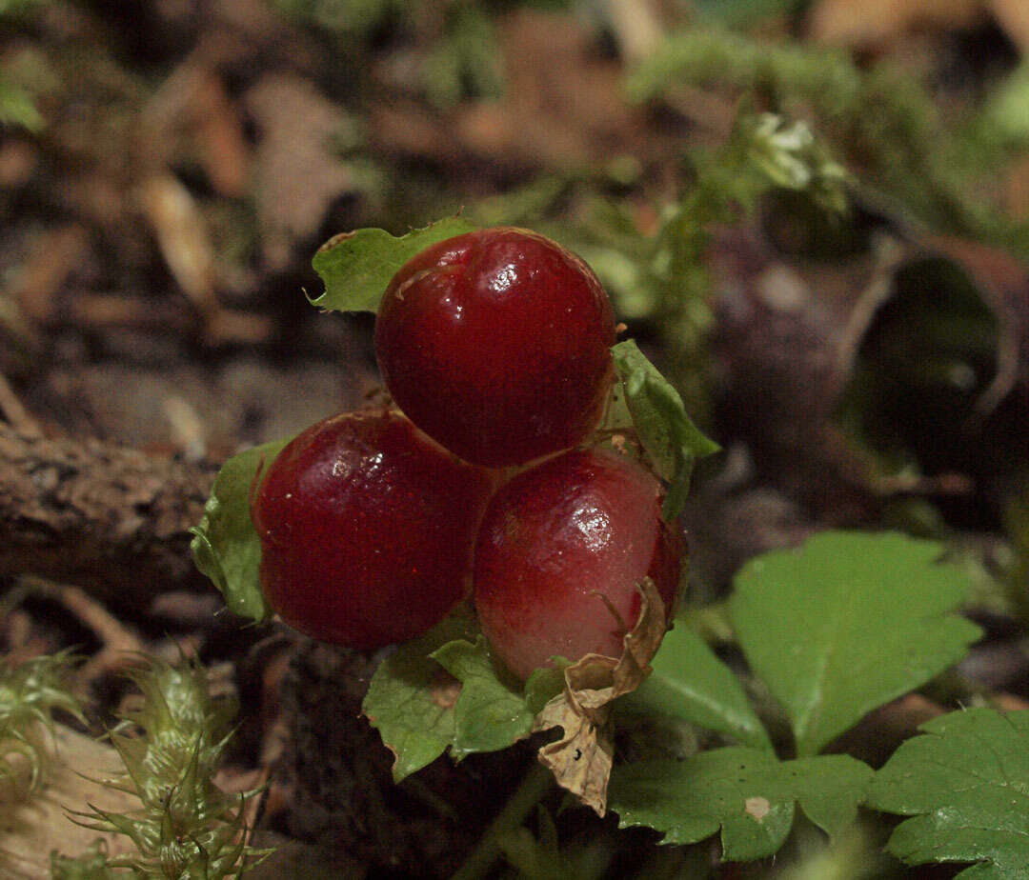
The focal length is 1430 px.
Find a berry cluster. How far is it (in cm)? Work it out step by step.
Location: (474, 469)
Edge pixels: (406, 638), (560, 247)
Size in pixels = sqrt((560 - 406)^2 + (638 - 247)^2) = 420 px
Physical size: about 1.5 cm
Depth = focal length * physical size / size in pixels = 1430 * 1.5 / 420 = 5.1 cm
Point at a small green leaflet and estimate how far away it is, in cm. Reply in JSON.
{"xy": [738, 798], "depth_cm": 5.5}
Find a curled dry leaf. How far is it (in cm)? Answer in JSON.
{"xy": [595, 706], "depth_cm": 4.9}
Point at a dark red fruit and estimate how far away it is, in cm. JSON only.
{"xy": [497, 346], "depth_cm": 5.1}
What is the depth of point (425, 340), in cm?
5.2
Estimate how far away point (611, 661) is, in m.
0.050
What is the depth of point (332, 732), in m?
0.058
